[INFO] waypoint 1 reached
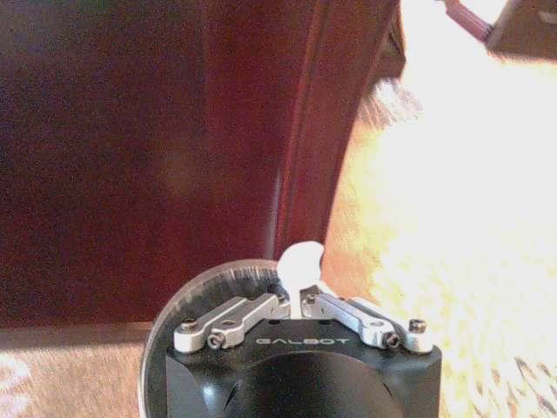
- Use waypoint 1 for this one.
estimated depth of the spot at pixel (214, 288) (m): 0.377
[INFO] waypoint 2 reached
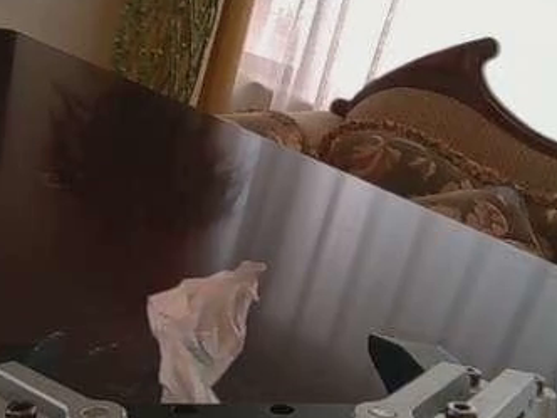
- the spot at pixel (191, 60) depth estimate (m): 2.123
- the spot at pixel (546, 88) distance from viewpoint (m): 2.175
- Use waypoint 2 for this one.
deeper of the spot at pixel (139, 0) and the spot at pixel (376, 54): spot at pixel (376, 54)
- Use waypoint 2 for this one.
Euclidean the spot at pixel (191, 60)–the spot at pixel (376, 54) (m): 0.718
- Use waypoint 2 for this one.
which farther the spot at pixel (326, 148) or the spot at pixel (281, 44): spot at pixel (281, 44)
